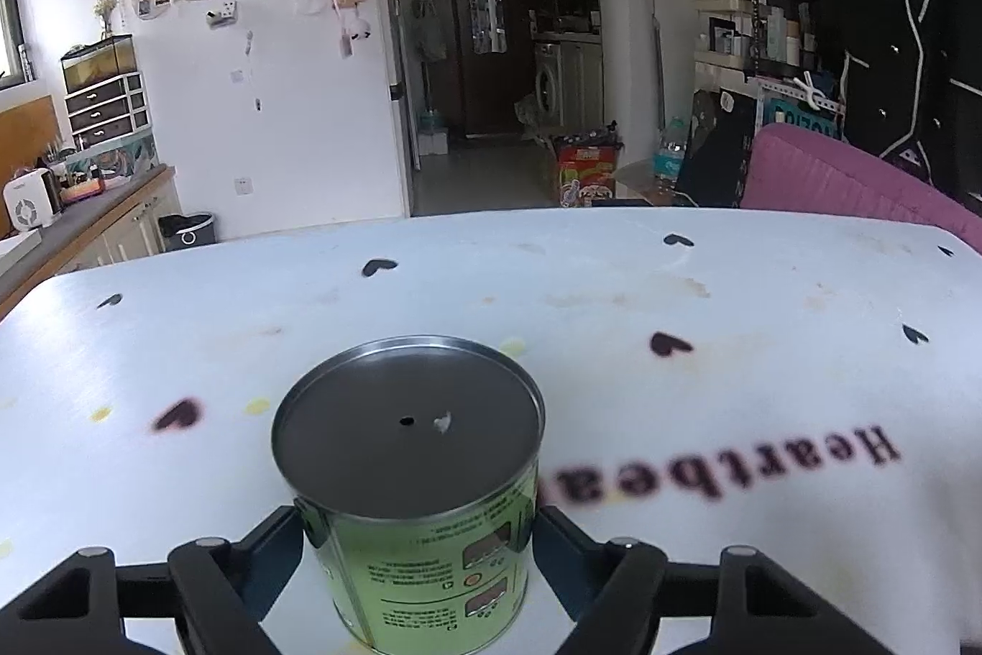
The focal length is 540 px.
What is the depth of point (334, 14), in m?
1.792
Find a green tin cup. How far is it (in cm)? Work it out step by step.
Pixel: (405, 446)
Opposite edges: (289, 484), (535, 510)
Size in the image = √((535 - 289)² + (510 - 484)²) = 247 px
Actual size ≈ 6.0 cm
Distance from the camera = focal length × actual size / size in the image = 540 × 6.0 / 247 = 13.1 cm
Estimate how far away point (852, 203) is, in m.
0.646
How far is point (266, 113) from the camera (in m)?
2.044
